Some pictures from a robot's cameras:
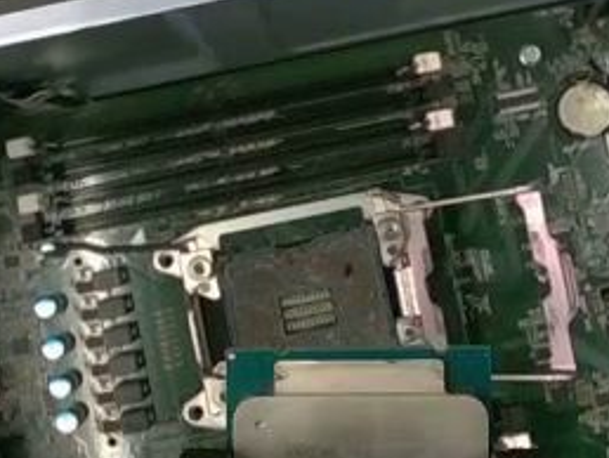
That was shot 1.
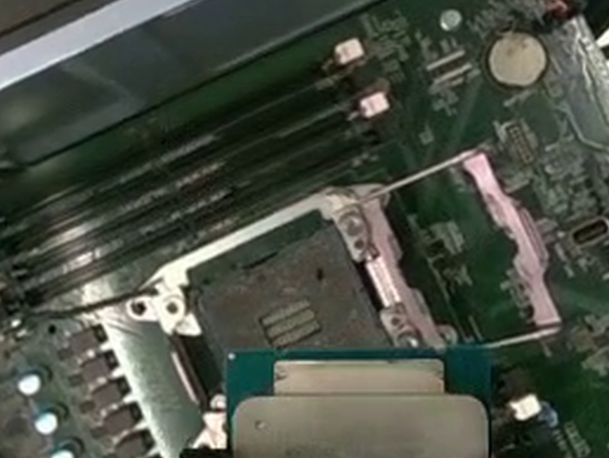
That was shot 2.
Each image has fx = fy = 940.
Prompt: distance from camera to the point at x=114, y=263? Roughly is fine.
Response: 34 centimetres

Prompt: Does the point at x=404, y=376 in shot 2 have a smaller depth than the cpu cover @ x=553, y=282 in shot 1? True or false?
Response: true

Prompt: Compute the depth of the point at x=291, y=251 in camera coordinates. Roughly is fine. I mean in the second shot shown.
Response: 34 centimetres

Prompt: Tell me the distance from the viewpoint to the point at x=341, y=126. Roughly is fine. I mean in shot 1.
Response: 34 centimetres

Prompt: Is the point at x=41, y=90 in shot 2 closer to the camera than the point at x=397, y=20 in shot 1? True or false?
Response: true

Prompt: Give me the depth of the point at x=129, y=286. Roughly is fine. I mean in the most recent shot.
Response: 34 centimetres

